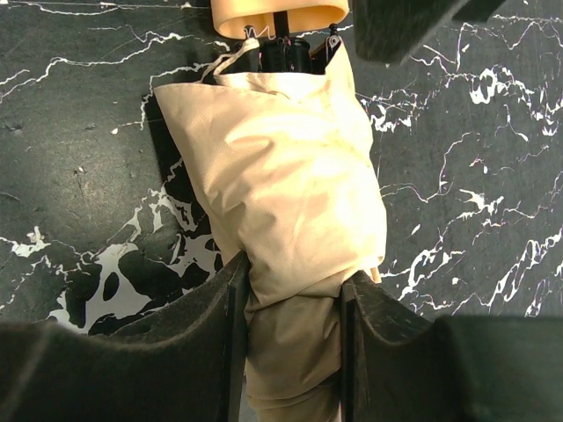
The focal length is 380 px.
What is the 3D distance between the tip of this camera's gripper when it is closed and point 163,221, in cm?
5.3

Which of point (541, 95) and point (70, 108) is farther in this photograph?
point (541, 95)

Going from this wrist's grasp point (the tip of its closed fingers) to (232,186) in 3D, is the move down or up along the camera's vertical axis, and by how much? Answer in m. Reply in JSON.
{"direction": "up", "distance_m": 0.027}

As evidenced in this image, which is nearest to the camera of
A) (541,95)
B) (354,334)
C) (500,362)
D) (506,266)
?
(500,362)

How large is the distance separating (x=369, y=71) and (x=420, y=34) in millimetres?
136

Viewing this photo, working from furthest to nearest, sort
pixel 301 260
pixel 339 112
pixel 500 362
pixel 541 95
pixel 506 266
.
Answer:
pixel 541 95, pixel 506 266, pixel 339 112, pixel 301 260, pixel 500 362

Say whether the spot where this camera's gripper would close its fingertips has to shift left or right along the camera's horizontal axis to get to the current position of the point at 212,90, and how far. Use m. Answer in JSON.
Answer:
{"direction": "left", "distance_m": 0.028}

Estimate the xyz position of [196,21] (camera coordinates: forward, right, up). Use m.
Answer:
(0.158, -0.034, 0.077)

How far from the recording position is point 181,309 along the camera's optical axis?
0.294 feet

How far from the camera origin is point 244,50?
139 millimetres

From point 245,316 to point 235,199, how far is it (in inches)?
1.41

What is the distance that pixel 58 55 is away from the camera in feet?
0.438

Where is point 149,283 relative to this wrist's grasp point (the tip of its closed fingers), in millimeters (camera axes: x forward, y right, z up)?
(1, -55, -9)

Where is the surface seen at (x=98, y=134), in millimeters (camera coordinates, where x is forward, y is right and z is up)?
(140, -64, 27)

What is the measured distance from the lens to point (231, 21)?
0.511ft

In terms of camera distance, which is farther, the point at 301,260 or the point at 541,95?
the point at 541,95

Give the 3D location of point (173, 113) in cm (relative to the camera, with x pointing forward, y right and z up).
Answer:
(13.2, -3.6, 3.3)

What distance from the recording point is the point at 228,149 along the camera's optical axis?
123 millimetres

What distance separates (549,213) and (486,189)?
12.3cm

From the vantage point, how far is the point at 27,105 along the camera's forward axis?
129 mm

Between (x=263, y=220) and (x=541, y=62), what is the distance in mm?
359

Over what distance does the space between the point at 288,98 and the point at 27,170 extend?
0.088m

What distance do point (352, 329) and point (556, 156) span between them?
1.283ft

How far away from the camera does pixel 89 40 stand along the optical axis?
0.453 feet

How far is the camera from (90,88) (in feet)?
0.454

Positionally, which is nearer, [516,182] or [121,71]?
[121,71]

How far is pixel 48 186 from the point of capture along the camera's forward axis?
0.435ft
